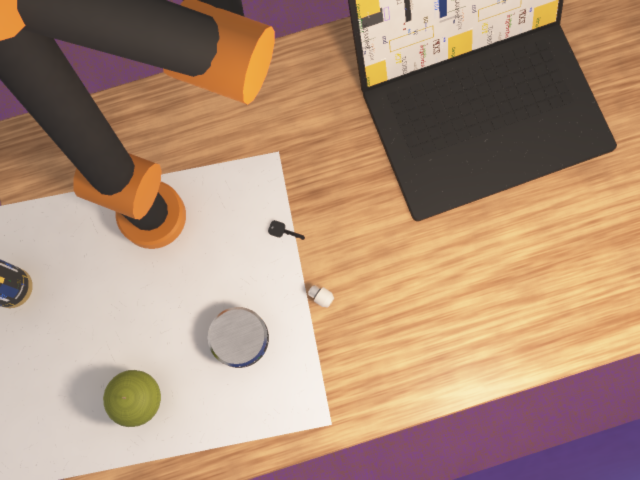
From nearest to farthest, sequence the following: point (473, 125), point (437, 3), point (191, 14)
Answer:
point (191, 14), point (437, 3), point (473, 125)

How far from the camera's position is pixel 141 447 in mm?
1087

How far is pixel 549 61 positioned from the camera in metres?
1.185

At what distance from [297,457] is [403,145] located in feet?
1.588

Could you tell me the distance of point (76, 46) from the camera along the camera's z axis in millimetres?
1906

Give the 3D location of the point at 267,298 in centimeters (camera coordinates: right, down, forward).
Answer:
(-7.7, 8.6, 112.8)

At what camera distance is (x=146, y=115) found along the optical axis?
1.196 m

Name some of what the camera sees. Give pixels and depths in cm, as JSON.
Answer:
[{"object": "key", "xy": [282, 230], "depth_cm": 114.6}, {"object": "can", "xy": [238, 337], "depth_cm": 108.2}]

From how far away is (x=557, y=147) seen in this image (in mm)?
1154

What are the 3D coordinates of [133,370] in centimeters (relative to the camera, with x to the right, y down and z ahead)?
(-25.9, 18.1, 106.5)

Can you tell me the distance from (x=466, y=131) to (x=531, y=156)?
104mm

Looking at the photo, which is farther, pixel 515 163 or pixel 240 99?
pixel 515 163

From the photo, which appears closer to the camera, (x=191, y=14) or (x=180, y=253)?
(x=191, y=14)

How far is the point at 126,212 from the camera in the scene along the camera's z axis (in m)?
0.953

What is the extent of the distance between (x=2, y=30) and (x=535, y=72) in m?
0.849

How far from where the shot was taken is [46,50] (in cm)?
64.5

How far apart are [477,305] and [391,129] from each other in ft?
0.967

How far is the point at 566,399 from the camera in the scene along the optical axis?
1.690m
